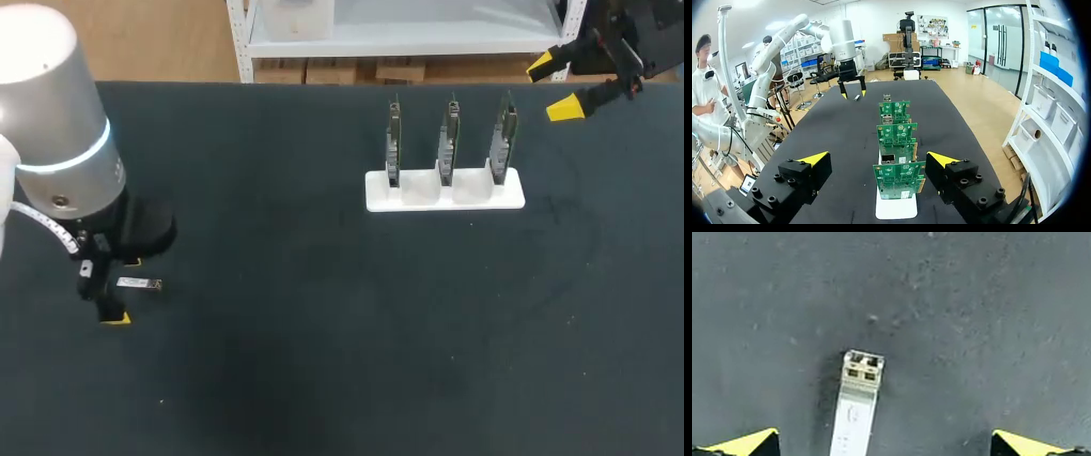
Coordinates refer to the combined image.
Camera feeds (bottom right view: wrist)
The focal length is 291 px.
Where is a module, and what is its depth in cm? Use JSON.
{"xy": [852, 417], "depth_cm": 10.0}
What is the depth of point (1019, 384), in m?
0.103
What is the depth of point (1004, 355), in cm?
10.3
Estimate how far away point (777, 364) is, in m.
0.107
